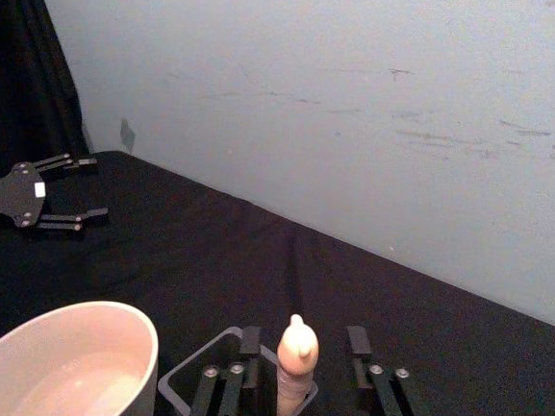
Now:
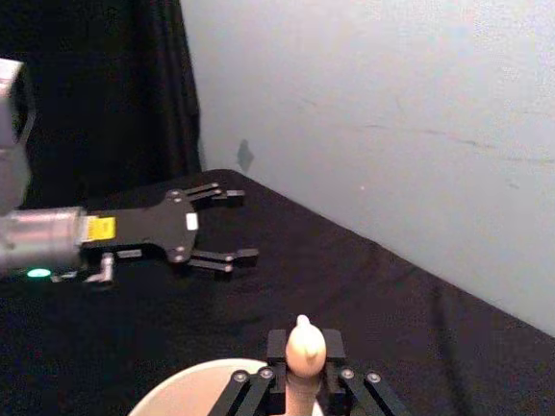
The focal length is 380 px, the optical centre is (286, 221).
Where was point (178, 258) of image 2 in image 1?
[25, 223]
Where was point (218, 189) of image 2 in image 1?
[69, 159]
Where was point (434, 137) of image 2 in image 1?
[276, 98]
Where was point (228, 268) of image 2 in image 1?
[77, 227]
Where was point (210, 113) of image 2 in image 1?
[86, 94]
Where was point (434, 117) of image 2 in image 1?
[272, 80]
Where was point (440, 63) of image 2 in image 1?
[269, 30]
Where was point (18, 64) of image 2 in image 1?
out of view
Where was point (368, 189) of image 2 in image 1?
[235, 153]
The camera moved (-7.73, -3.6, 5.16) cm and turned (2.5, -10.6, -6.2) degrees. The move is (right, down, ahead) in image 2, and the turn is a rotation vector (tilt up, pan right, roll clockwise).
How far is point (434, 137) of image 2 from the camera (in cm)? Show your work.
Same point in image 1: (276, 98)
Lens distortion: small
Without the rotation = (276, 98) rotated by (-2.5, 10.6, 6.2) degrees = (359, 118)
Disparity in x = 359 - 434 = -75 px
Pixels from centre = 359 - 286 = 73 px
Depth = (focal length × move right - pixels from centre × move ahead) / disparity = (380 × (-7.73) - 73 × 5.16) / (-75) = (-2937.4 - 376.68) / (-75) = -3314.08 / (-75) = 44.2 cm
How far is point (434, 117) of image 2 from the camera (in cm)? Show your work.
Same point in image 1: (272, 80)
Lens distortion: small
Without the rotation = (272, 80) rotated by (-2.5, 10.6, 6.2) degrees = (357, 100)
Disparity in x = 357 - 434 = -77 px
Pixels from centre = 357 - 286 = 71 px
Depth = (focal length × move right - pixels from centre × move ahead) / disparity = (380 × (-7.73) - 71 × 5.16) / (-77) = (-2937.4 - 366.36) / (-77) = -3303.76 / (-77) = 42.9 cm
